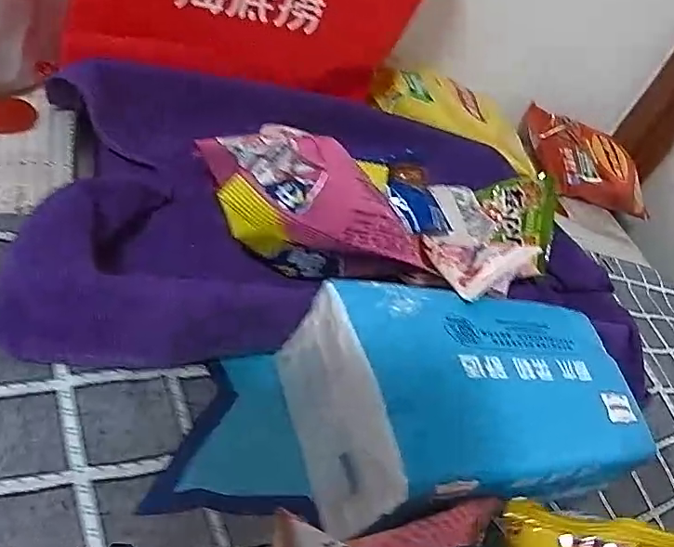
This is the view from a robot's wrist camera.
- From this vantage point, how far off is the point at (28, 494)? Reply in plain English.
- Close to 15.5 centimeters.
- Looking at this photo, what's the depth of the point at (176, 49)? Reply in plain English.
- Roughly 34.7 centimeters.
- Along the optical axis, what's the offset from the point at (457, 495) to the point at (124, 359)? Reply in plain English.
- 3.4 centimeters, approximately.
- Camera distance of the point at (106, 9)? Reply in plain English.
- The camera is 31.2 centimeters from the point at (106, 9).
- Okay, how far behind the point at (570, 508) does the point at (179, 57) sit? Reply in plain English.
- Around 10.0 centimeters deeper.
